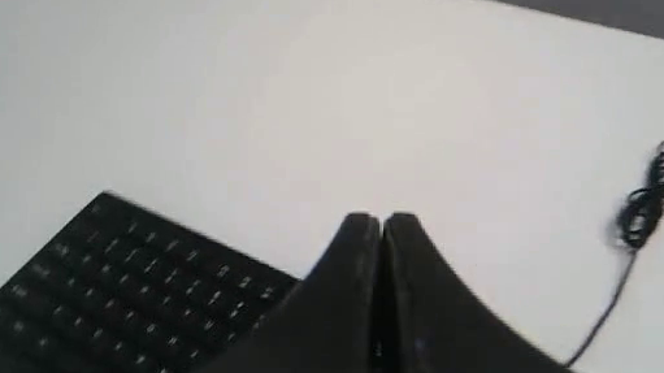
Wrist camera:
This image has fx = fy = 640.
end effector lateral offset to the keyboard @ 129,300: Left: 16.0 cm.
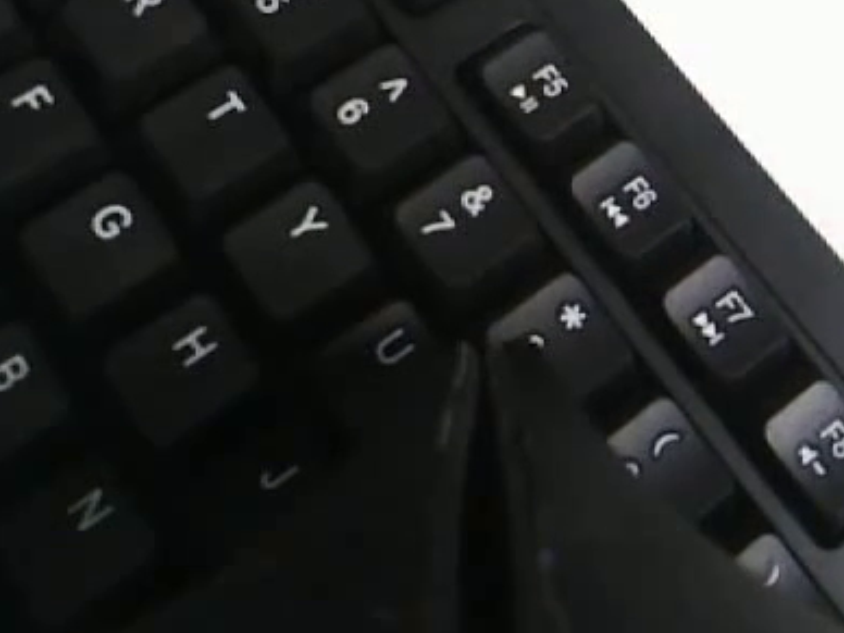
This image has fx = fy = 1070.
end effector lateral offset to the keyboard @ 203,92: Left: 3.5 cm.
